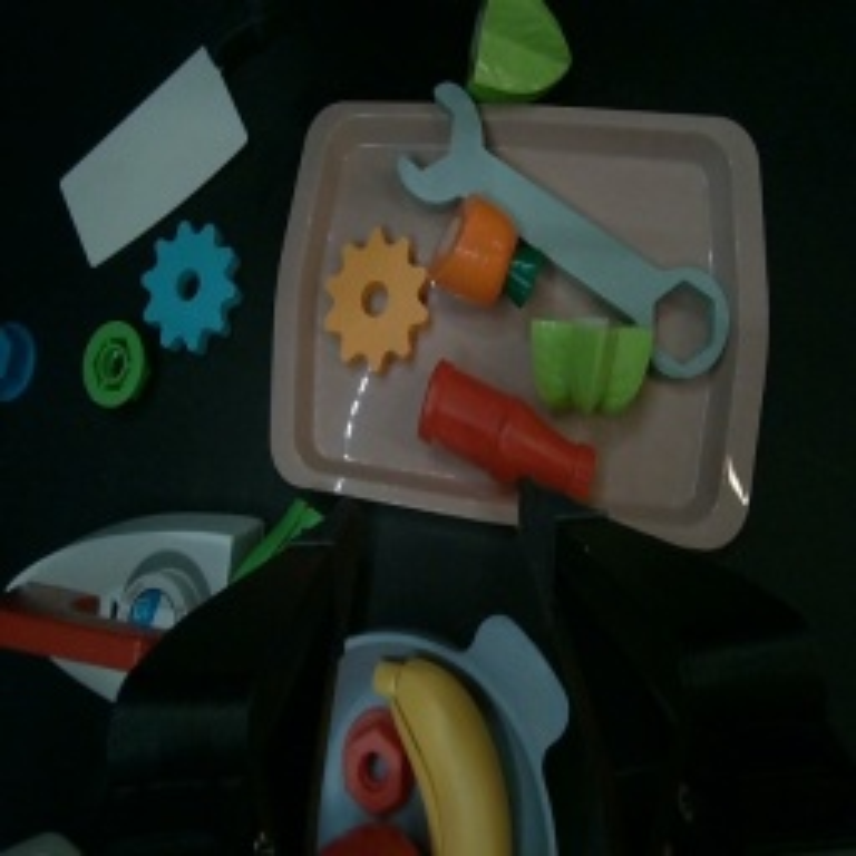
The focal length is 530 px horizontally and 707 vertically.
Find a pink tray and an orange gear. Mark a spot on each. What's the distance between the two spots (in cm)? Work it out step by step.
Pink tray: at (677, 469), depth ≈ 23.9 cm
Orange gear: at (372, 329), depth ≈ 26.1 cm
Difference across the image ≈ 15.0 cm
Depth difference = 26.1 - 23.9 = 2.2 cm
Distance = √(difference across the image² + depth difference²) = √(15.0² + 2.2²) = 15.2 cm
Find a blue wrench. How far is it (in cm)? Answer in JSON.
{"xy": [593, 255], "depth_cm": 24.4}
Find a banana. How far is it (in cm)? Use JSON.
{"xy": [449, 747], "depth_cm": 19.8}
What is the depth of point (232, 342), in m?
0.280
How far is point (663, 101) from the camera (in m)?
0.261
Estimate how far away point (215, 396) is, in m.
0.277
